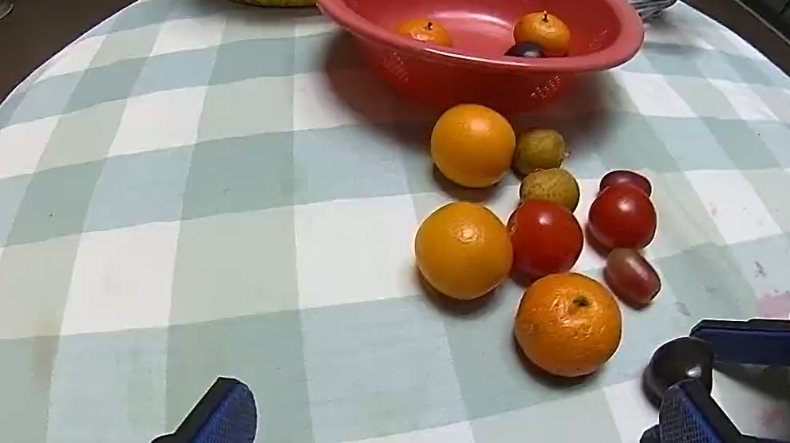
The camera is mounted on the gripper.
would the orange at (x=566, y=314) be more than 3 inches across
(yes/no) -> no
